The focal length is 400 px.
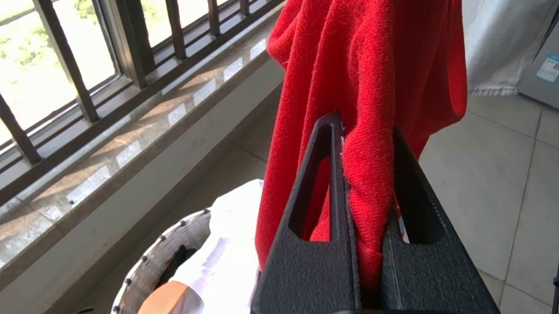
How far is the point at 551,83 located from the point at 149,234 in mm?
1390

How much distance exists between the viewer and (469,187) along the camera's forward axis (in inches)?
46.22

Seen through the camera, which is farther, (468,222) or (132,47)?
(468,222)

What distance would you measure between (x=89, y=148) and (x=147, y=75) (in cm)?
21.7

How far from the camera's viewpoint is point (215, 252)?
2.142ft

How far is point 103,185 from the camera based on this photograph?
826 millimetres

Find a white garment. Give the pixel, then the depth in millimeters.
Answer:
(220, 269), 643 millimeters

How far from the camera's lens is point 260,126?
1344 millimetres

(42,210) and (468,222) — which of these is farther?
(468,222)

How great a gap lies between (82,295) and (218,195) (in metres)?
0.397

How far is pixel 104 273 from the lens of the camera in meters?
0.982

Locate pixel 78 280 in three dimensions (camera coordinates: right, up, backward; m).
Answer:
(-0.432, -0.267, -0.918)

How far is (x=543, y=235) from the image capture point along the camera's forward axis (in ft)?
3.498

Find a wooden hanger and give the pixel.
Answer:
(162,310)

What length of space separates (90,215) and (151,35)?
44.3 cm

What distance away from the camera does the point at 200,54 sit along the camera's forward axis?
103.8cm

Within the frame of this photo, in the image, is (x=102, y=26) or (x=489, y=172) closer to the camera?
(x=102, y=26)

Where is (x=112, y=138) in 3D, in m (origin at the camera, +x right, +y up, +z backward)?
(-0.360, 0.042, -0.899)

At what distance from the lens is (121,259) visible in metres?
1.019

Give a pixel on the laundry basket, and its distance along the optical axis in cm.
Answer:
(139, 276), 64.8 cm
